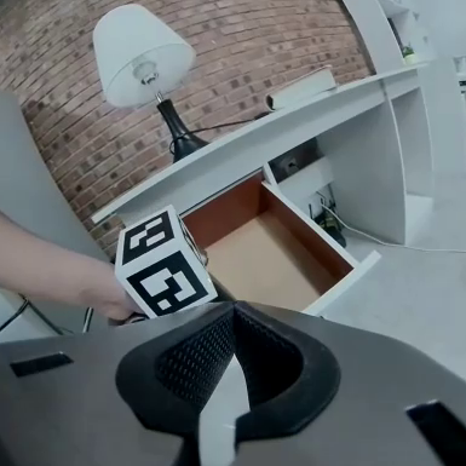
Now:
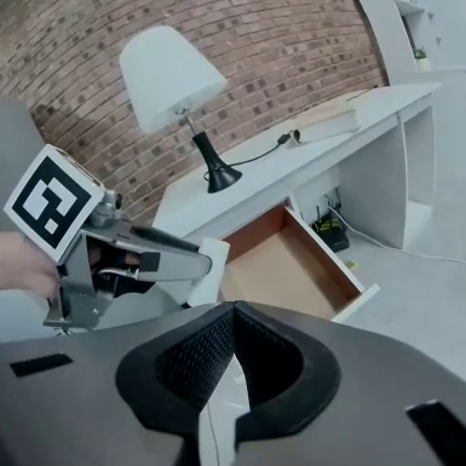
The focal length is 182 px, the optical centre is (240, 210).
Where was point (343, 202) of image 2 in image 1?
[337, 201]
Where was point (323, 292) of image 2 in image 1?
[308, 278]
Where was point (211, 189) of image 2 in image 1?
[175, 160]
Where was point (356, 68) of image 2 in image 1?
[344, 66]
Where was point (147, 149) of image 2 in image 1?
[129, 143]
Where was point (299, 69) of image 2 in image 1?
[285, 66]
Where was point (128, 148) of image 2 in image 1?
[111, 142]
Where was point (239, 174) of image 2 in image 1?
[204, 143]
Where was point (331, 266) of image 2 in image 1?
[317, 246]
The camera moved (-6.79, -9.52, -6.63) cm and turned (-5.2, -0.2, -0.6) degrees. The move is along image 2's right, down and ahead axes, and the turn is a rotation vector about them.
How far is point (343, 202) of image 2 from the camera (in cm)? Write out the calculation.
Same point in image 1: (337, 201)
Lens distortion: too large to triangulate
Depth by eye ~ 106.4 cm
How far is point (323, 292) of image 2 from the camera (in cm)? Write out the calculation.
Same point in image 1: (308, 278)
Lens distortion: too large to triangulate
Depth by eye ~ 41.6 cm
